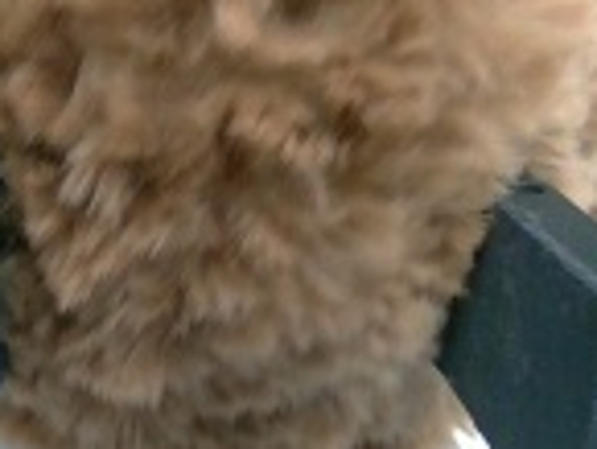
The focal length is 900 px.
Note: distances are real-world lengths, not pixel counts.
| the spot at pixel 269,385 to the spot at pixel 2,92 dist | 4.1 cm |
| the spot at pixel 269,385 z-depth | 9.5 cm |
| the spot at pixel 343,22 camera distance | 8.2 cm |
| distance from camera to the spot at pixel 487,413 | 9.2 cm |
| the spot at pixel 10,22 distance to camera | 8.0 cm |
| est. distance the spot at pixel 487,413 to the spot at pixel 586,286 | 2.2 cm |
| the spot at pixel 2,92 depth | 8.2 cm |
| the spot at pixel 586,286 camera range | 7.5 cm |
